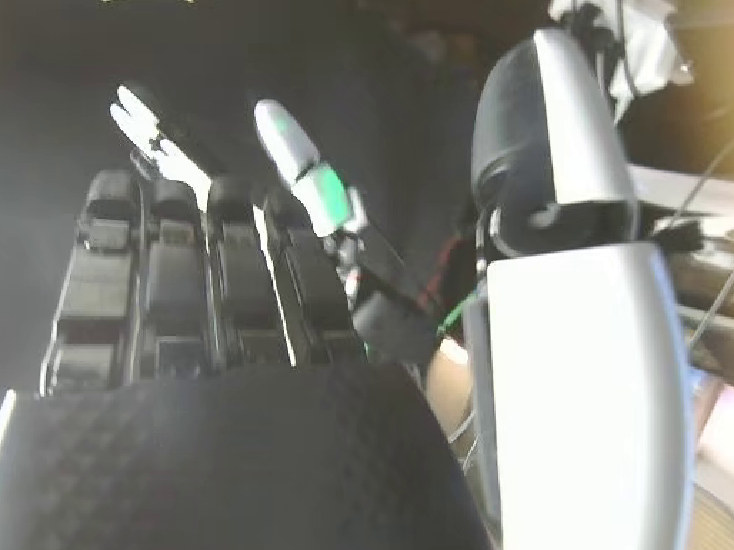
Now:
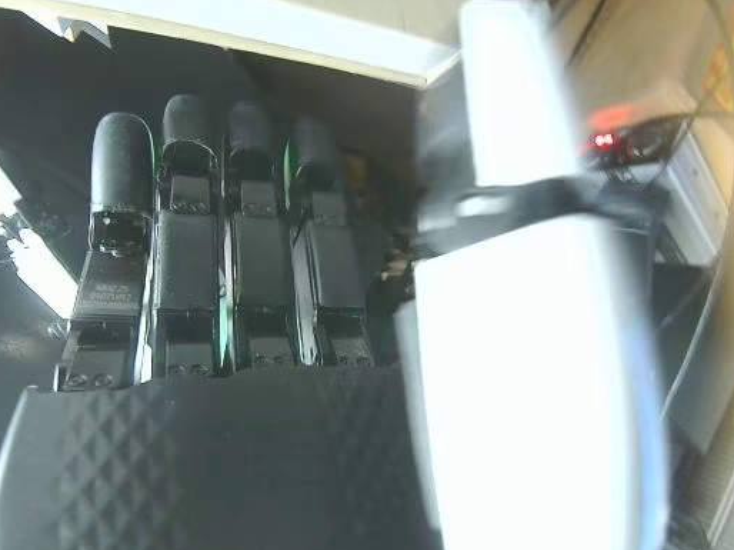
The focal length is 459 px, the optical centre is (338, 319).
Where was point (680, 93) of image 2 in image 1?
out of view
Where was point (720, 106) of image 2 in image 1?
out of view
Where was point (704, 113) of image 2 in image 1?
out of view
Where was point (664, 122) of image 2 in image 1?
out of view
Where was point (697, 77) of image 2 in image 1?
out of view
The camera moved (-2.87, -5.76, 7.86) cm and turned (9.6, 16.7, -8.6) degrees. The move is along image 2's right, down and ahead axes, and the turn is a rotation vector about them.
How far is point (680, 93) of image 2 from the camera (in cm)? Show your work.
In image 1: out of view, so can't triangulate
Depth by eye ~ 38.4 cm
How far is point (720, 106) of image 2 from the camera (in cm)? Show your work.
In image 1: out of view, so can't triangulate
Depth by eye ~ 39.3 cm
